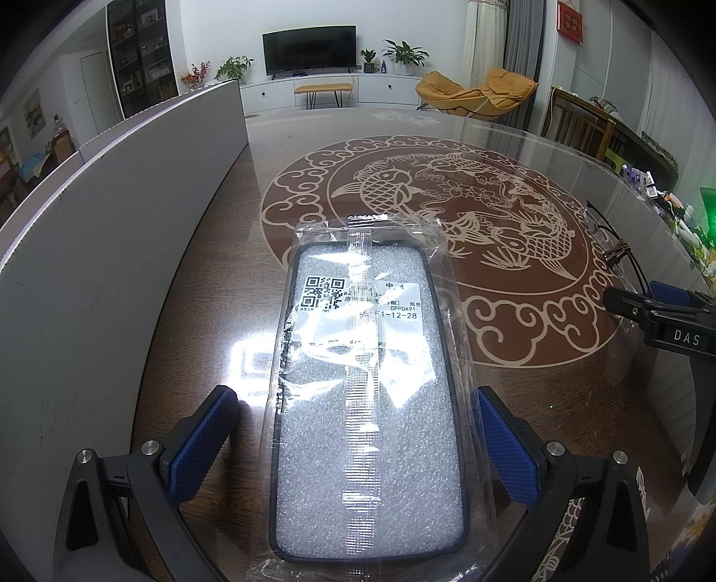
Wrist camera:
the surface at (306, 208) vs the surface at (525, 483) depth delta = 14.4 cm
Distance (the surface at (306, 208), the surface at (437, 203)) = 10.5 cm
depth reading for the surface at (437, 203) = 20.4 cm
